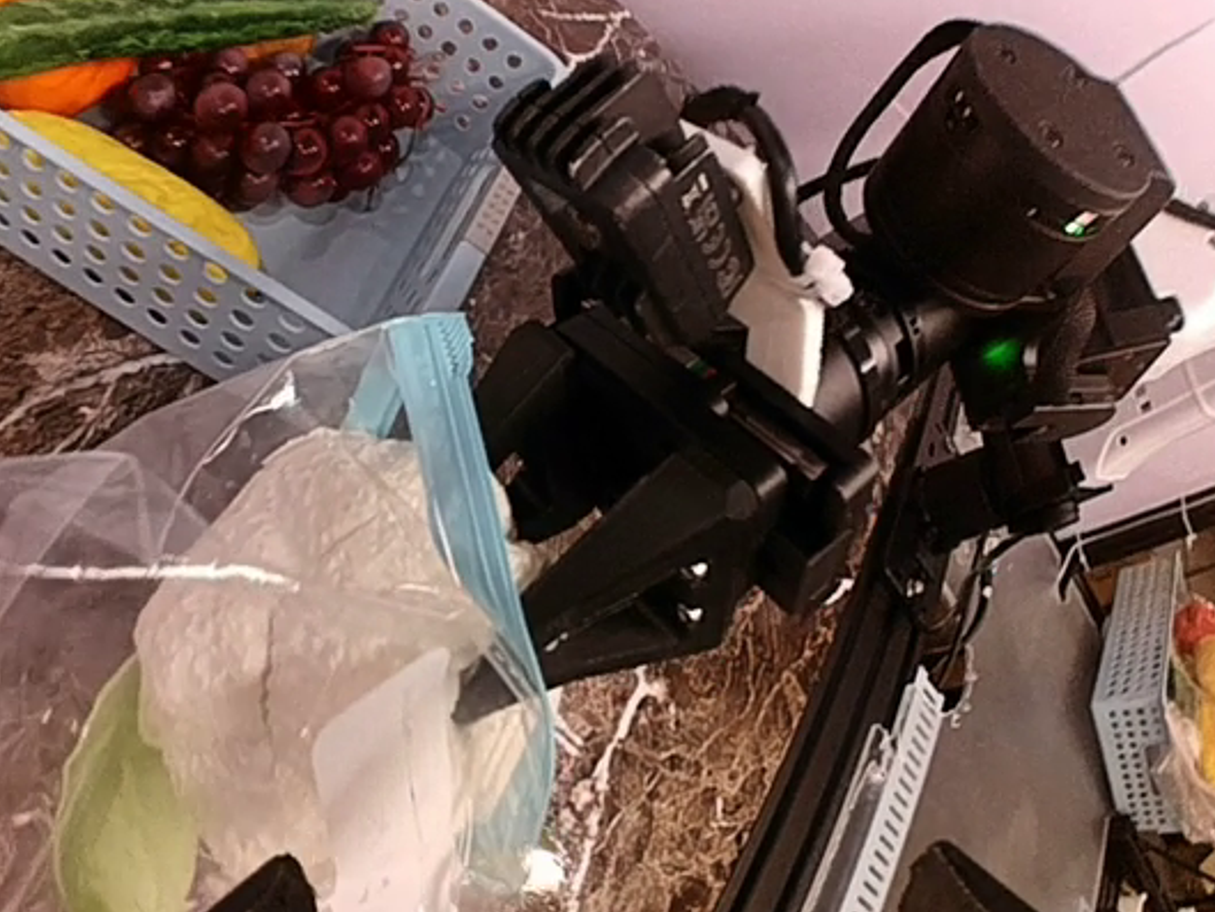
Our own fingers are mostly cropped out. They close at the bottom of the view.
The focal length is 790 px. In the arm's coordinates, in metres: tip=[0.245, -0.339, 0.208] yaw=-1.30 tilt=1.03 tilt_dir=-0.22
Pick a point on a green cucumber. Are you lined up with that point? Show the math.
Green cucumber: at (21, 37)
Going straight down, the gripper lands at: (392, 870)
Offset right in the image ≈ -0.146 m
Offset up in the image ≈ 0.203 m
Image right, in the arm's axes = (cos(yaw), sin(yaw)) = (cos(-1.30), sin(-1.30)) = (0.267, -0.964)
Image up, in the arm's axes = (-sin(yaw), cos(yaw)) = (0.964, 0.267)
Move = offset right · image right + offset up · image up = -0.146 · (0.267, -0.964) + 0.203 · (0.964, 0.267) = (0.157, 0.195) m
Goal = tip + move = (0.245, -0.339) + (0.157, 0.195) = (0.402, -0.144) m
Distance to move = √(0.157² + 0.195²) = 0.250 m
Lined up (within 0.02 m)? 0.250 ≥ 0.02, so no
